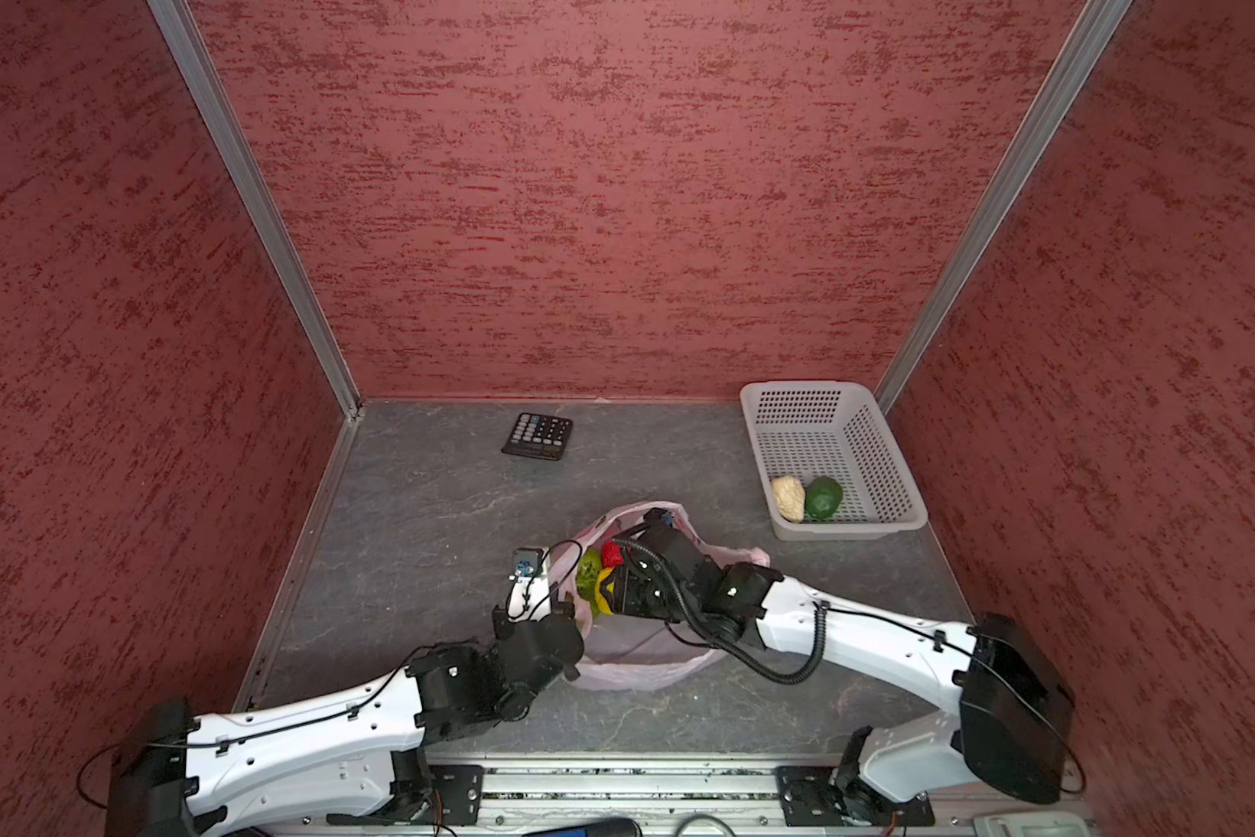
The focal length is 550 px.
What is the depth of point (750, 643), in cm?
59.2
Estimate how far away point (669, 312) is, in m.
1.083
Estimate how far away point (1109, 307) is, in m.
0.731
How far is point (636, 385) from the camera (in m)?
1.240
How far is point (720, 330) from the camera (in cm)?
112.0
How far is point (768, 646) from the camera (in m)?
0.578
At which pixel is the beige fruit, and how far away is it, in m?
(789, 495), 1.012 m
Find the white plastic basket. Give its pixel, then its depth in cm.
(837, 430), 118.1 cm
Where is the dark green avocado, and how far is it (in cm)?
(824, 496), 100.1 cm
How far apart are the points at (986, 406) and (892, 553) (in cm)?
29.8
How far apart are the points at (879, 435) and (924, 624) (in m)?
0.668
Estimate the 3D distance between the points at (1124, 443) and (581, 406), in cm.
88.9
